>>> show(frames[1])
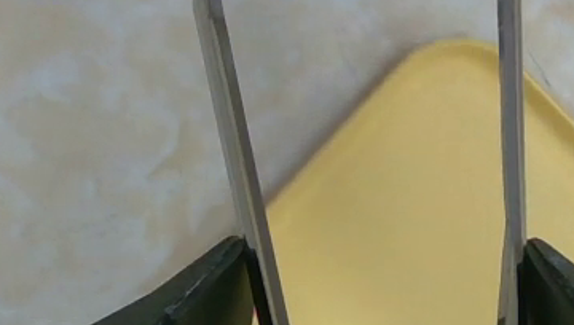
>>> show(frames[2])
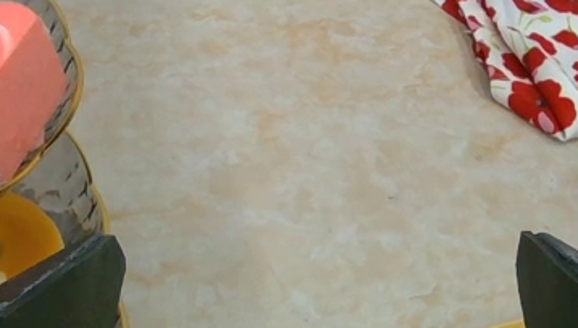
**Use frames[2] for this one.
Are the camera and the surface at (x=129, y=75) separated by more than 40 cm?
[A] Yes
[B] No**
[A]

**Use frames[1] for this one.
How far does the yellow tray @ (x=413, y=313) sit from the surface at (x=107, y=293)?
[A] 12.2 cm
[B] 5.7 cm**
[A]

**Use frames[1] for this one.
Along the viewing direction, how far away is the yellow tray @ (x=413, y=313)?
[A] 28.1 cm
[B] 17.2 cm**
[A]

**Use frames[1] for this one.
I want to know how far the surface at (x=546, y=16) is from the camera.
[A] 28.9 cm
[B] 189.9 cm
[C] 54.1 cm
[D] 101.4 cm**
[A]

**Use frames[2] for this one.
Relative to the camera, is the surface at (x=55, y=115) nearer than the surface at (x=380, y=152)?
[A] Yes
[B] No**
[A]

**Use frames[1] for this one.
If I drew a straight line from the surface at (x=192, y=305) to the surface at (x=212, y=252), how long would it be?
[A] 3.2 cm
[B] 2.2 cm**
[A]

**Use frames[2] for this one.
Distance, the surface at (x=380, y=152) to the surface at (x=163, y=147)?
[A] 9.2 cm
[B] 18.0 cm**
[B]

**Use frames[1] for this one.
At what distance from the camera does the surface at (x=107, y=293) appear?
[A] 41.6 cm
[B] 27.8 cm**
[B]

